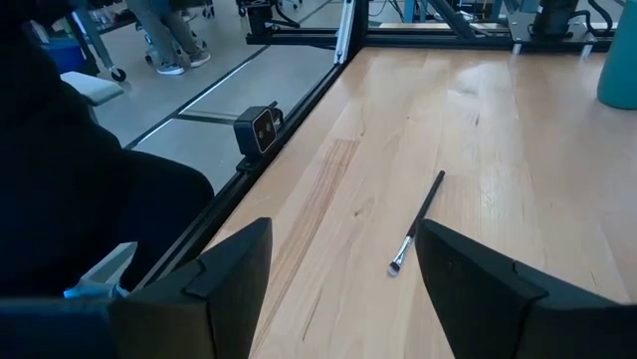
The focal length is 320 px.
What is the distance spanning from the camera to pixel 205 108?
2.501m

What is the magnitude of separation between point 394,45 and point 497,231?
0.517 meters

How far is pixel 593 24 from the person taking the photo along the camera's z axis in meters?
0.604

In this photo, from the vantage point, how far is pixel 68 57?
273.0 cm

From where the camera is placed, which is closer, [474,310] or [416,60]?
[474,310]

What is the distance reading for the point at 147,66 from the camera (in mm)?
3419

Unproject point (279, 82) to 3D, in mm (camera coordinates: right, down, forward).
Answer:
(-319, -812, 2764)

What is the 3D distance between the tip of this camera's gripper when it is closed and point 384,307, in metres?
0.155

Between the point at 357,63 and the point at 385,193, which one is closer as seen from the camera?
the point at 385,193

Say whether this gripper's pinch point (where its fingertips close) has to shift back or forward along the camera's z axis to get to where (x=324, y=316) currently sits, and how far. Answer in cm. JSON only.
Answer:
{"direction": "forward", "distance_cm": 12.8}

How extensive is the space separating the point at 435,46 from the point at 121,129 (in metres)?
2.401

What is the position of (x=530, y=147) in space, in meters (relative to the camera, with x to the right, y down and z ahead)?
(0.248, -0.035, 0.373)

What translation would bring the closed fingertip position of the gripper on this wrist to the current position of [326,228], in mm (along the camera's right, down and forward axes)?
(-1, 29, 195)

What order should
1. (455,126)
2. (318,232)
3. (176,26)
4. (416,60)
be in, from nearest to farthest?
1. (318,232)
2. (455,126)
3. (416,60)
4. (176,26)

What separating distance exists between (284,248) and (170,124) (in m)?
2.335

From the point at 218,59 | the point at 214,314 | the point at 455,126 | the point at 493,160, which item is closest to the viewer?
the point at 214,314

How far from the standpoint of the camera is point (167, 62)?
3.231 m

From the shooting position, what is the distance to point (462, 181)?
1.108 ft

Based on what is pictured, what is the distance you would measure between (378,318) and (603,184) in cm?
26.8

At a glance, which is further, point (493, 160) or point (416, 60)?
point (416, 60)

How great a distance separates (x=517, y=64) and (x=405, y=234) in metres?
0.451

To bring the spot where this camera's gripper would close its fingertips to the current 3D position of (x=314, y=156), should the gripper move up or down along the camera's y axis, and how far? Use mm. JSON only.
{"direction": "up", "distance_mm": 45}

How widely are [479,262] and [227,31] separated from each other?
4.693 m

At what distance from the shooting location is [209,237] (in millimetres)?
316

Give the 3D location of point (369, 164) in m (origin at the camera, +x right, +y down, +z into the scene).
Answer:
(0.062, -0.016, 0.376)

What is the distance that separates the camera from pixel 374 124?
0.446m

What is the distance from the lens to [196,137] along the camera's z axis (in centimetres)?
215.0
